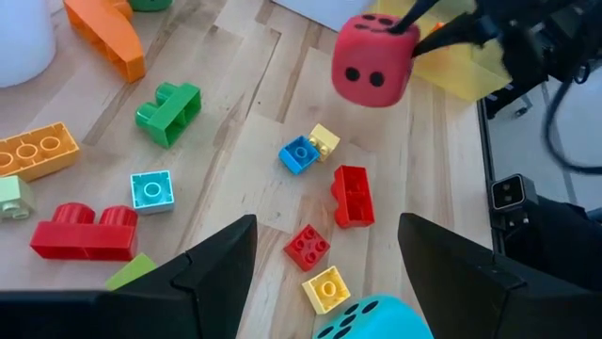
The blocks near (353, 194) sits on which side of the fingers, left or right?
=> right
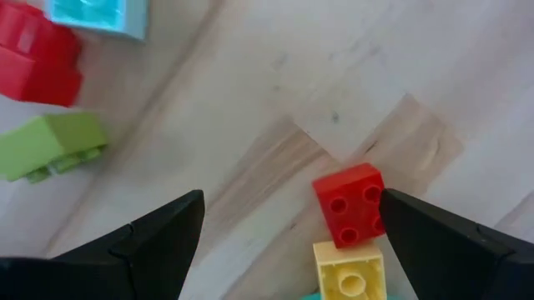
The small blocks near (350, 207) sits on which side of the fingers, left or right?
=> right
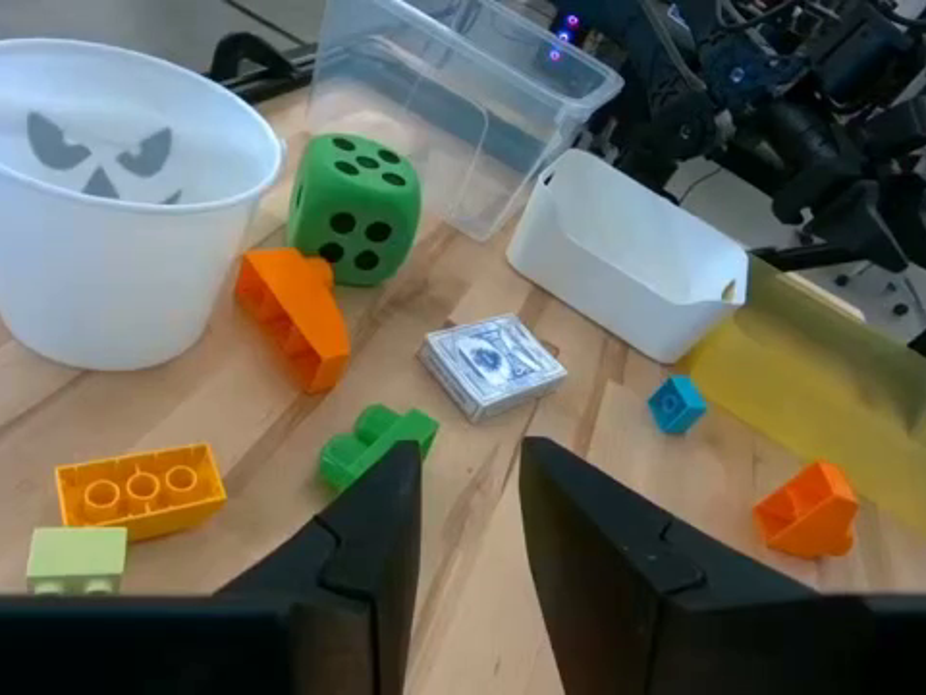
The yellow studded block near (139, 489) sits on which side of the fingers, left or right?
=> left
